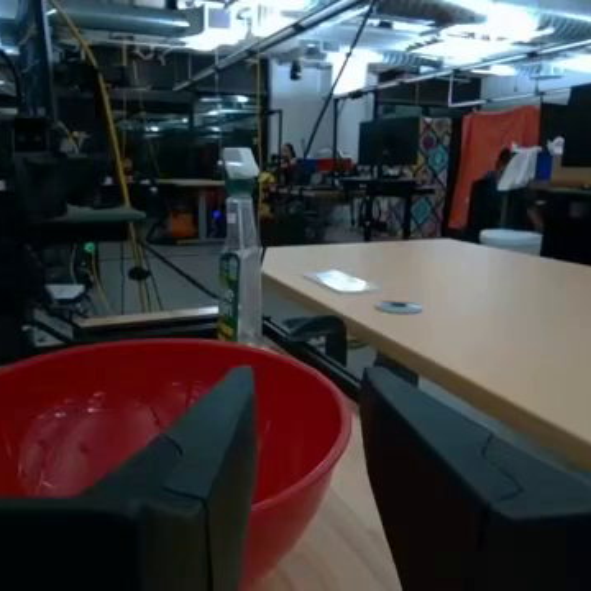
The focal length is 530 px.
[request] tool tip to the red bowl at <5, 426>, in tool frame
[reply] left: 0.178 m, down: 0.151 m, forward: 0.207 m
